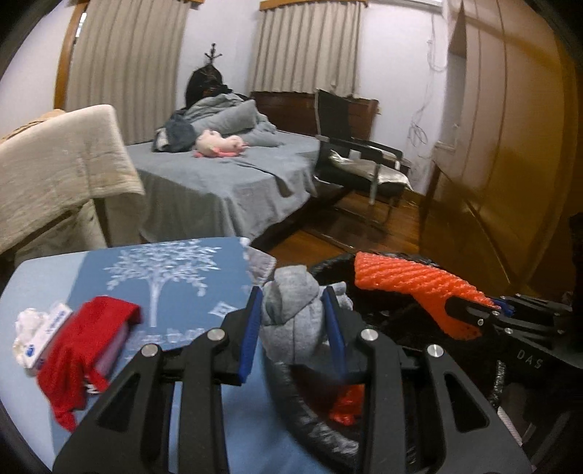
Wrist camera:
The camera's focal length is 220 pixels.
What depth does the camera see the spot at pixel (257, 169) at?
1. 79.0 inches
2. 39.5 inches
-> 2
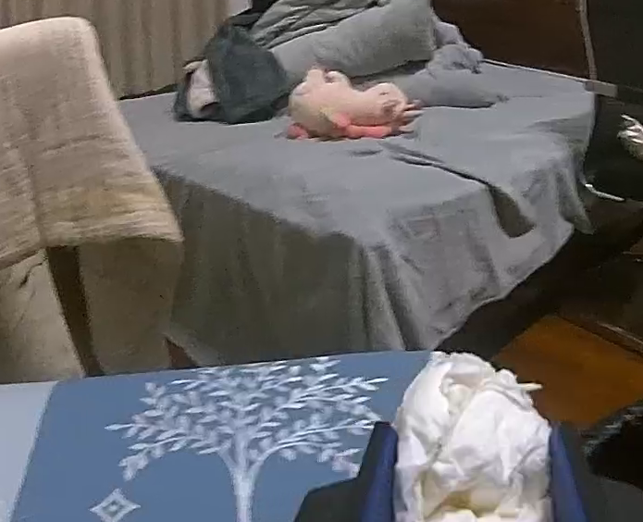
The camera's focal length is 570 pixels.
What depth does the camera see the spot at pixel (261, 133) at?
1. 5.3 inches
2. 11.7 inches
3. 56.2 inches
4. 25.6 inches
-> 3
